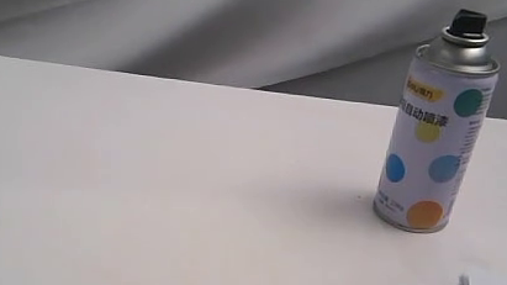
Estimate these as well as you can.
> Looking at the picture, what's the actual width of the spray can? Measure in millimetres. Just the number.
56
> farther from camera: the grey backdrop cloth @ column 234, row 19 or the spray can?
grey backdrop cloth
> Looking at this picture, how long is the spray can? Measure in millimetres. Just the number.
161
